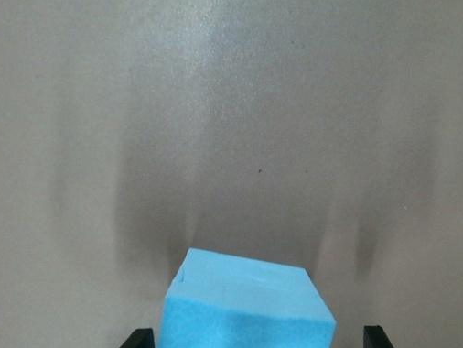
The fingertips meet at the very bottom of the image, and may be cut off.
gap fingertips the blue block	0.048 m.
